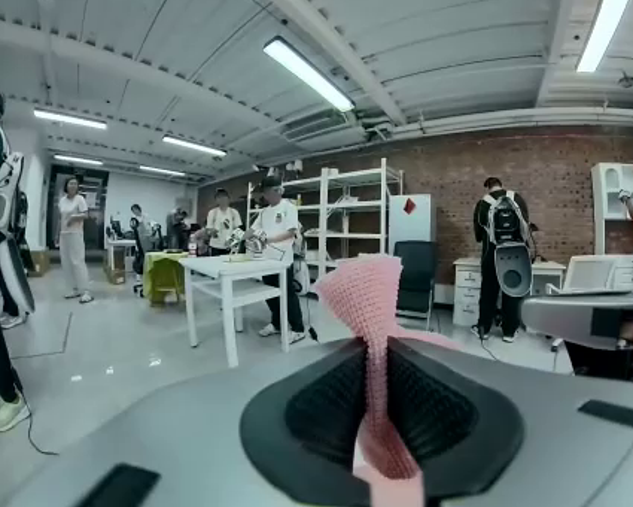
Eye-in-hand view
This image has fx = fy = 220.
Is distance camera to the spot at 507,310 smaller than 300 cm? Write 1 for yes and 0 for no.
1
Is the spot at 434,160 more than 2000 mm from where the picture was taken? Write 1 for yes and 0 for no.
1
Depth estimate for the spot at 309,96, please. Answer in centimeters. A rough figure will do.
260 cm
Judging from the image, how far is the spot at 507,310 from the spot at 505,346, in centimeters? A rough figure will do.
33 cm
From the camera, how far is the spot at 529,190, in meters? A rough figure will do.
1.82 m
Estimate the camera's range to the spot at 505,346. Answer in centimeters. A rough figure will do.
151 cm
